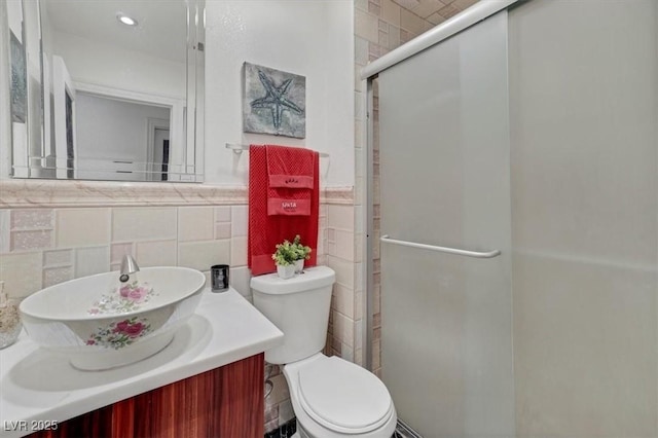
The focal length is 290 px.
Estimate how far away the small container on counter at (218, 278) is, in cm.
125.3
